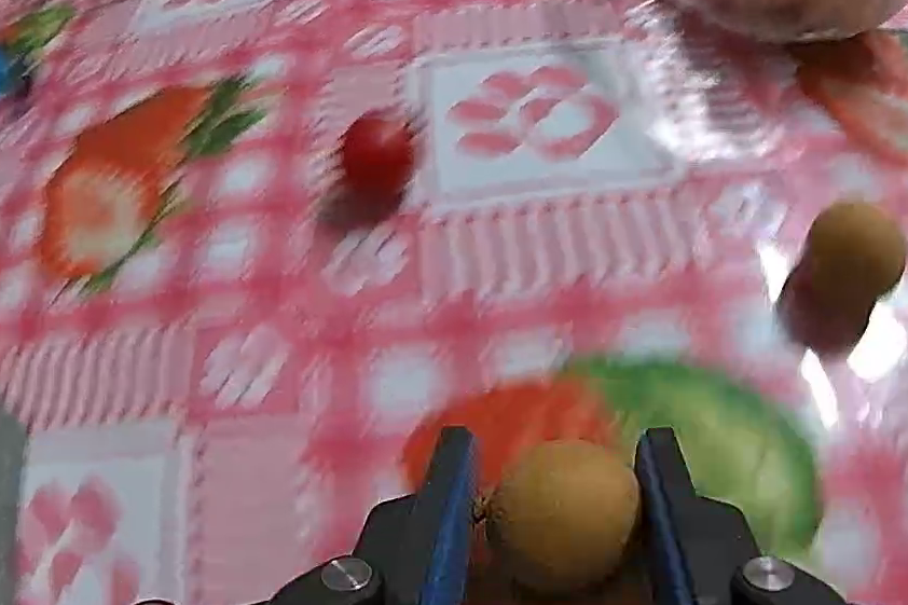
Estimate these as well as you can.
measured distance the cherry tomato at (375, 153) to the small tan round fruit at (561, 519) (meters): 0.099
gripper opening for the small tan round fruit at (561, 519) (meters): 0.023
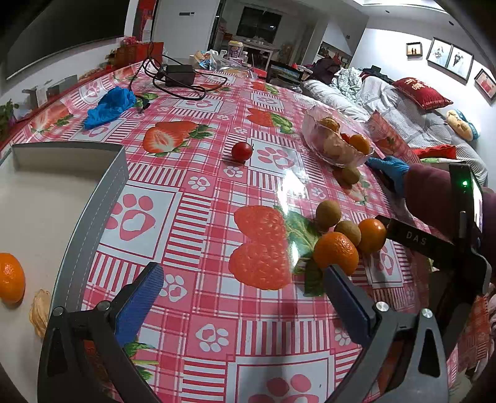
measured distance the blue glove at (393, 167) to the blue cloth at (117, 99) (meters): 0.476
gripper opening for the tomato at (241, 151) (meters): 0.021
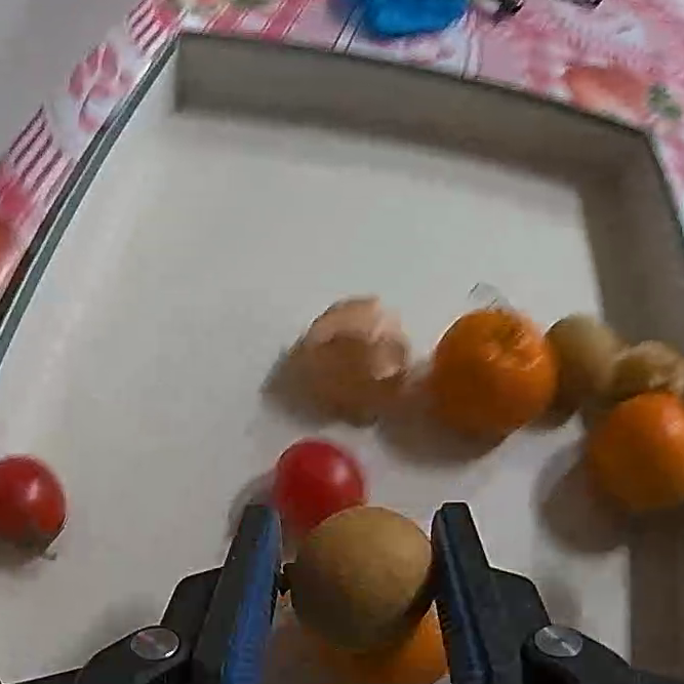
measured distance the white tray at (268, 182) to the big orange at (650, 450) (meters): 0.165
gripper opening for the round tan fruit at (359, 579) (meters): 0.024
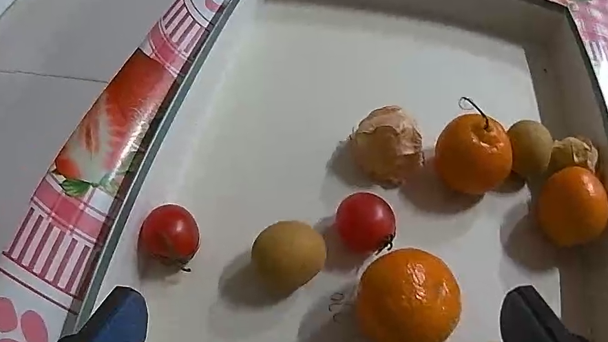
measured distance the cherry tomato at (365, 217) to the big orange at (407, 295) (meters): 0.038
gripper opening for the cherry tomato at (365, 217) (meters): 0.023
